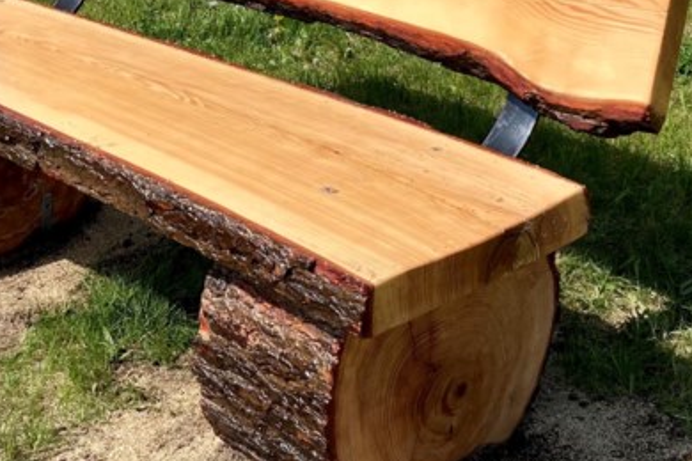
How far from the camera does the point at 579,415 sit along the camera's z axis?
283cm

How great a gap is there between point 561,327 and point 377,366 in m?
0.83

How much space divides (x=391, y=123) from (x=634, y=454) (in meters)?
0.77

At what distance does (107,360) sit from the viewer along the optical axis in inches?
117

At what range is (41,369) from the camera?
2.96 metres

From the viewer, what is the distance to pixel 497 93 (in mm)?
3971

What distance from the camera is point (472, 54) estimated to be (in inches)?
102

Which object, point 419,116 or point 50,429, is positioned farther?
point 419,116

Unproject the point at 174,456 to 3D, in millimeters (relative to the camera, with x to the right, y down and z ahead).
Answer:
(-319, 421, 2712)

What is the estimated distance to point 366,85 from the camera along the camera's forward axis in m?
4.04

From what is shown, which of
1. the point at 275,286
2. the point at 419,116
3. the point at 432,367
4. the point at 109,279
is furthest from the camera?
the point at 419,116

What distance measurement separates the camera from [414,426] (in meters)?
2.52

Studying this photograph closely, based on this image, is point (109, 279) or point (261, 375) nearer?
point (261, 375)

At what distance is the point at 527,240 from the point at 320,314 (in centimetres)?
34

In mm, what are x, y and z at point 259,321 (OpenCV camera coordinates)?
(-136, 144, 2296)

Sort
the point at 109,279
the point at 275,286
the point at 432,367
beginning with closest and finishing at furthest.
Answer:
the point at 275,286 < the point at 432,367 < the point at 109,279

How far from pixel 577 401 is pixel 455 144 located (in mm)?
679

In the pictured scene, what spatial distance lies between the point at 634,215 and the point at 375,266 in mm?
1566

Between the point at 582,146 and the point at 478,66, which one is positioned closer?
the point at 478,66

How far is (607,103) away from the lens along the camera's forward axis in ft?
7.73

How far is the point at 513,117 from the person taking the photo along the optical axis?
2517 mm

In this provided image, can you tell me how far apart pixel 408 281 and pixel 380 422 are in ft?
1.70

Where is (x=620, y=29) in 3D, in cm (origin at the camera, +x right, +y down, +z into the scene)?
(44, -33, 235)
